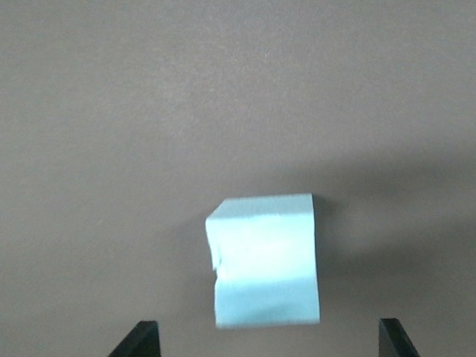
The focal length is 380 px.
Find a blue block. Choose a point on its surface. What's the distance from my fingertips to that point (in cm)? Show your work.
Where the fingertips would meet: pixel (270, 344), depth ≈ 16.4 cm
Blue block: pixel (259, 236), depth ≈ 19.6 cm
Forward = object depth − fingertip depth = 19.6 − 16.4 = 3.2 cm
Right of the fingertips ≈ -0.8 cm
Down from the fingertips ≈ -4.4 cm
Straight-line distance = √(forward² + right² + down²) = √(3.2² + (-0.8)² + (-4.4)²) = 5.5 cm
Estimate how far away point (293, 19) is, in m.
0.226
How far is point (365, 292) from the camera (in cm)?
25.7
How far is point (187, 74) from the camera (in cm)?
23.2
